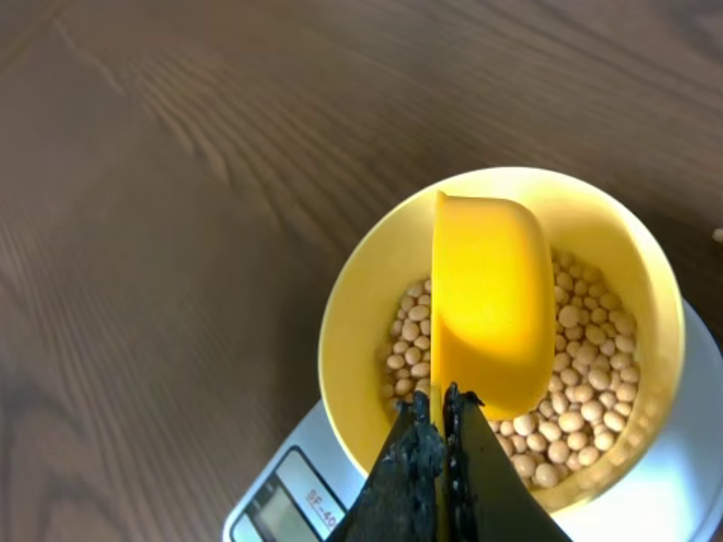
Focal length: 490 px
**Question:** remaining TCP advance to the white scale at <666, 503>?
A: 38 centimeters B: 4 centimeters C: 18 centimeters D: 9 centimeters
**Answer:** B

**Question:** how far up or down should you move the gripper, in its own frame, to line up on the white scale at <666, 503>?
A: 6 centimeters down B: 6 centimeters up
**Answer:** A

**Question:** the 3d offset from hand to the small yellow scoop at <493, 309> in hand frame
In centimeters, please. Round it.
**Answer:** 2 centimeters to the right, 2 centimeters up and 3 centimeters forward

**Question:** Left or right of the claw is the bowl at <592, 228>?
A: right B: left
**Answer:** A

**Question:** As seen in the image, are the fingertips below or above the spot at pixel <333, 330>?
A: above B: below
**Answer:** B

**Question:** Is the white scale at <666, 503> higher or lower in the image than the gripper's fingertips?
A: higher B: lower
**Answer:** B

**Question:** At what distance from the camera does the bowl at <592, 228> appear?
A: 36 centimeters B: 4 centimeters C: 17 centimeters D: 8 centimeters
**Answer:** C

